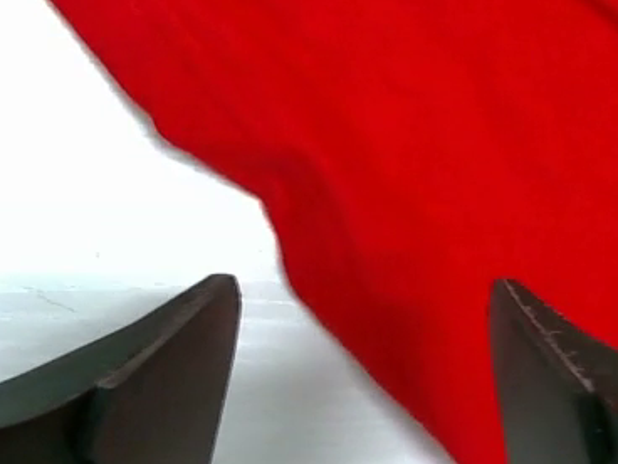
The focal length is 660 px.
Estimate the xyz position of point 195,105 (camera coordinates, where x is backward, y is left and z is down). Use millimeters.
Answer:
(-180, 30, -34)

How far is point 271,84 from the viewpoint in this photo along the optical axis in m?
0.18

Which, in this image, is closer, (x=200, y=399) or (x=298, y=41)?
(x=200, y=399)

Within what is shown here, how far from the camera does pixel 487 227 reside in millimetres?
208

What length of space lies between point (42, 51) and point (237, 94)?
0.05m

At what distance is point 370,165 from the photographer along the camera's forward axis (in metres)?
0.20

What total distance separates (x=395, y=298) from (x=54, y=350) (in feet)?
0.31

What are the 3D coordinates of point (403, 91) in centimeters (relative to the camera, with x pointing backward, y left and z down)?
(-19.6, -2.9, -4.2)

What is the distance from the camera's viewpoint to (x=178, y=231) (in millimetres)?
185

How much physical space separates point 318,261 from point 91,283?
0.202 feet

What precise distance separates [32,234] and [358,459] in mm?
115

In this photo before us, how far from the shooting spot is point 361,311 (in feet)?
0.65

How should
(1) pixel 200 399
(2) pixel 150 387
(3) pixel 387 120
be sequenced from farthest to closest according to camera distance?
(3) pixel 387 120
(1) pixel 200 399
(2) pixel 150 387

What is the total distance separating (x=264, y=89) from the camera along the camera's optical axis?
0.606 ft

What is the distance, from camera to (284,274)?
194 millimetres

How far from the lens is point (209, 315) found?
0.13m

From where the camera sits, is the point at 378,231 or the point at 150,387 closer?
the point at 150,387

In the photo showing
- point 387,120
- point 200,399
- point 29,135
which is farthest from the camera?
point 387,120

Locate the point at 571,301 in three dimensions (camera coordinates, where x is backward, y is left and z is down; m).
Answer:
(-0.221, -0.091, 0.024)

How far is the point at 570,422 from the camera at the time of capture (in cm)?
7.9

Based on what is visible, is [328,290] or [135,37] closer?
[135,37]

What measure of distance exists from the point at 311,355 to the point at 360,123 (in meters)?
0.07

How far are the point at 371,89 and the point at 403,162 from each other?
2.4 centimetres
